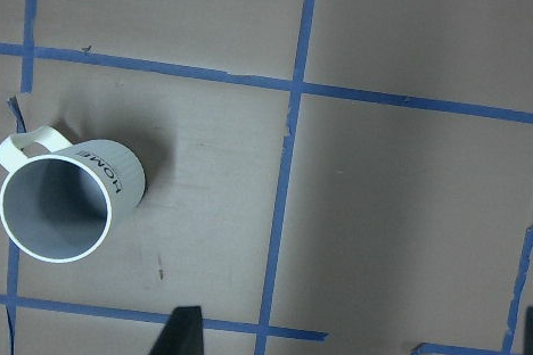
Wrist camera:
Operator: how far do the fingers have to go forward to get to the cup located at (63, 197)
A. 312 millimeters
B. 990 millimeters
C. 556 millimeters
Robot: A
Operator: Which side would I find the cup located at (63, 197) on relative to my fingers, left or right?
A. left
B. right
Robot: A
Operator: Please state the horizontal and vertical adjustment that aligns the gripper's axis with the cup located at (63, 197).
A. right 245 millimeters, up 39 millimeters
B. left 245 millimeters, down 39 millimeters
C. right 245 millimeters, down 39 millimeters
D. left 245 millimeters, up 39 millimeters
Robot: B
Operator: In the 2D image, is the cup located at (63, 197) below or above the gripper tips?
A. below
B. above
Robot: B
